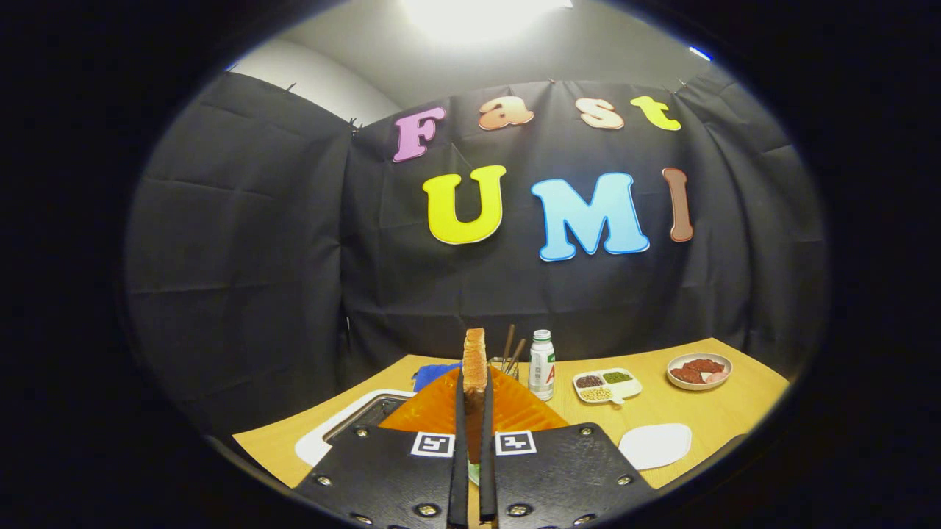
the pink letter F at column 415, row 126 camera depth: 92.7 cm
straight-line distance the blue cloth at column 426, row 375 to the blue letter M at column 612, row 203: 80.6 cm
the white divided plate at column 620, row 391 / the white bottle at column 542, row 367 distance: 22.4 cm
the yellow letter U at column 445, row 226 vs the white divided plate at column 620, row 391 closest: the white divided plate
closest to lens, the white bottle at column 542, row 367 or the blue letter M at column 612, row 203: the white bottle
